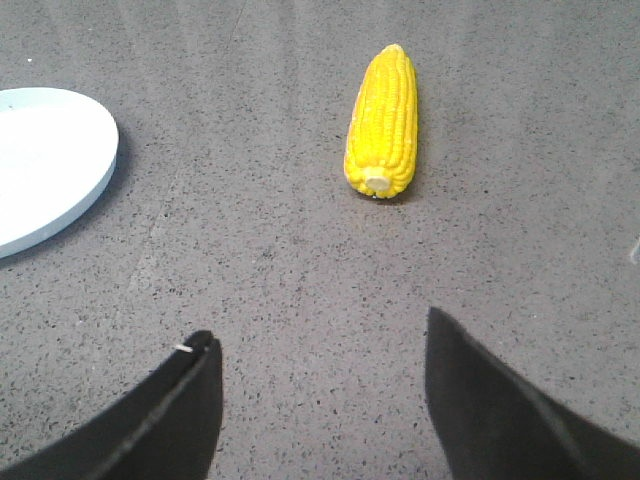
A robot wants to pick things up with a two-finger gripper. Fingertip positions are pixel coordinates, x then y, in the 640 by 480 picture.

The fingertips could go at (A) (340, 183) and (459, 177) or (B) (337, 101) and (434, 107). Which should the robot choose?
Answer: B

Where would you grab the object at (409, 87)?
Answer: [[341, 119], [426, 124]]

